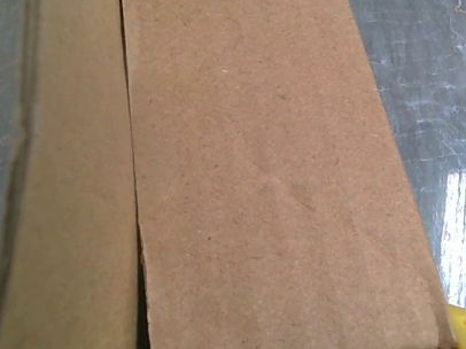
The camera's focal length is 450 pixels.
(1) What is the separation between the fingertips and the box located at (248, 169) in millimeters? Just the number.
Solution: 36
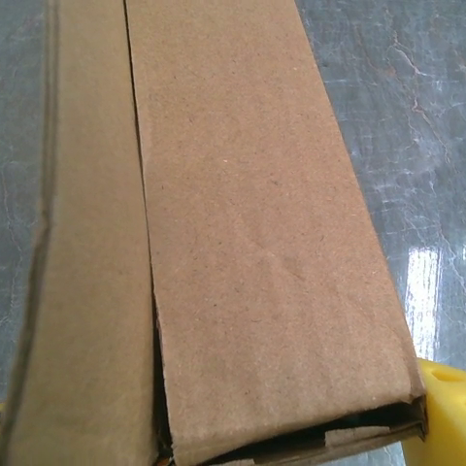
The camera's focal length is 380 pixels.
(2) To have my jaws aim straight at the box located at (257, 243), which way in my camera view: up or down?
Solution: up
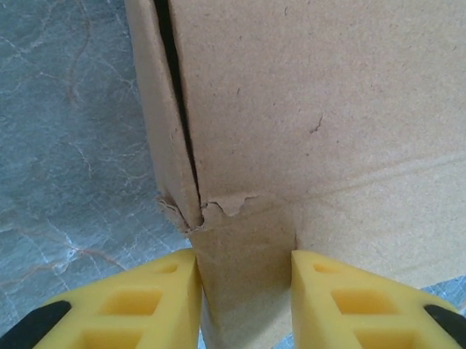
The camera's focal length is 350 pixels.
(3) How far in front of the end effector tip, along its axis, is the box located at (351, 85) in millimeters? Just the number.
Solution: 14
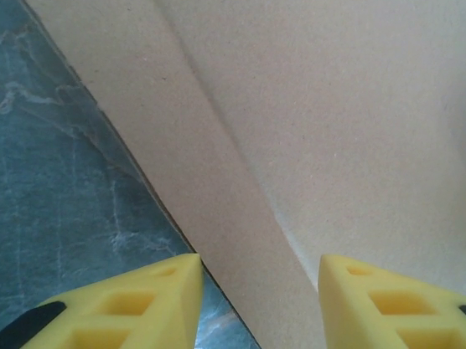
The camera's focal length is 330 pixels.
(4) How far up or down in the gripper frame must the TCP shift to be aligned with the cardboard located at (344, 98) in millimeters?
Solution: up: 21
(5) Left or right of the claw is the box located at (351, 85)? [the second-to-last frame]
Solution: right
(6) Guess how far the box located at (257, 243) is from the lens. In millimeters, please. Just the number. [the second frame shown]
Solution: 81
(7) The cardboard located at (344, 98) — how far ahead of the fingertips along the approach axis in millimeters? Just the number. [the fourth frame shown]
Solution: 96
